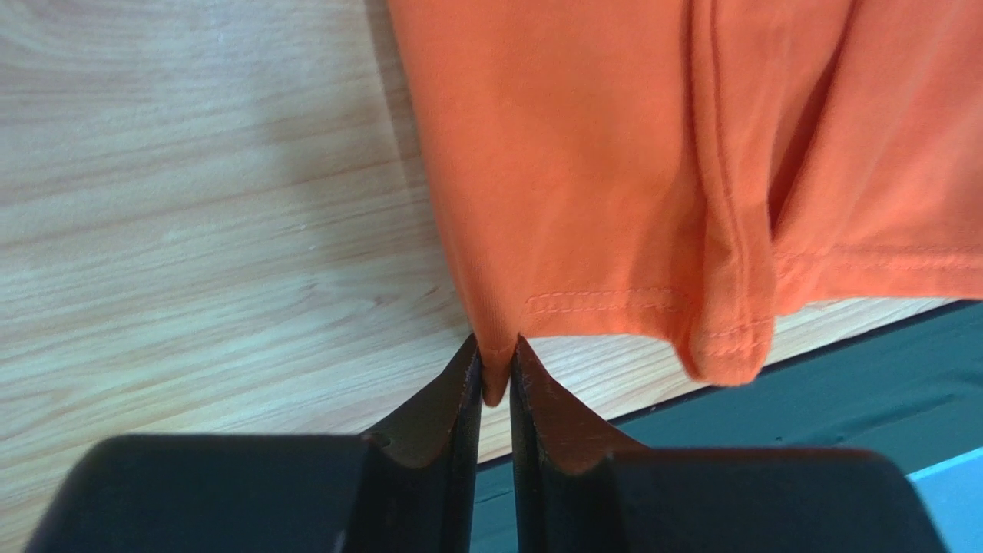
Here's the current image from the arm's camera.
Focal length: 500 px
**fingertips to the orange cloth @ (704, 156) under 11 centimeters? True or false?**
true

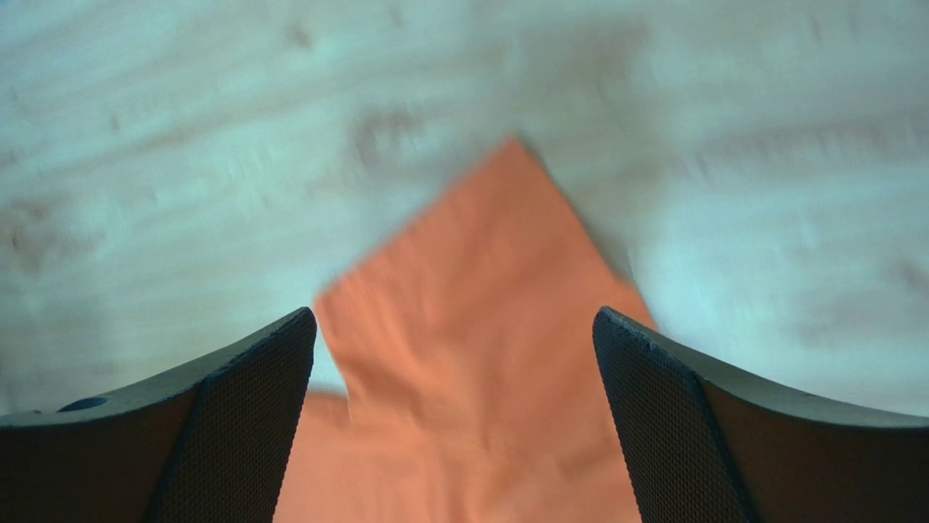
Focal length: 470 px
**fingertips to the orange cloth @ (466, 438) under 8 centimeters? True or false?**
false

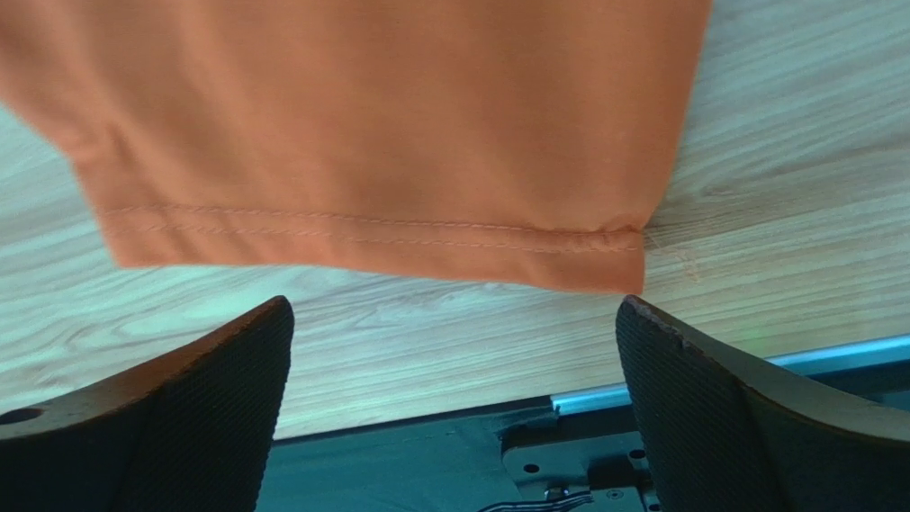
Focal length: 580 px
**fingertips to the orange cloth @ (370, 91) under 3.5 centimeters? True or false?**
false

